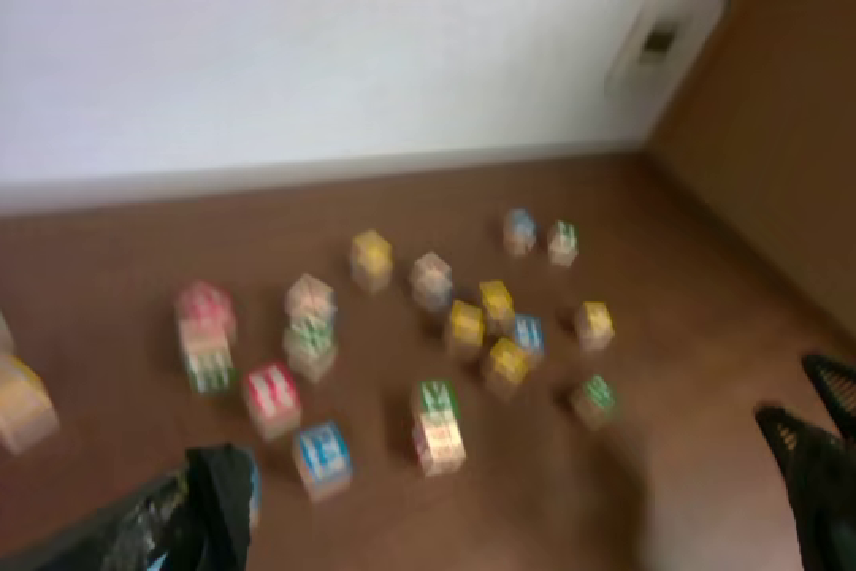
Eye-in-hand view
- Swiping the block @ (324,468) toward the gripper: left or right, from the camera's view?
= right
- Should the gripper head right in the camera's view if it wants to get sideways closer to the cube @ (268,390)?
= no
